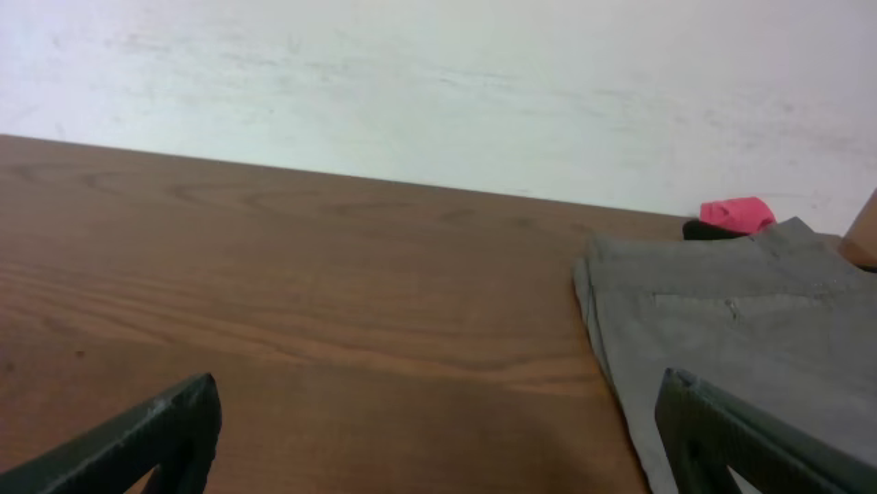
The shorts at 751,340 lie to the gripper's right.
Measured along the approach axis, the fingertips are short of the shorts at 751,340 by 21.2 cm.
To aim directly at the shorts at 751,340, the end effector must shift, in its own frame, down.
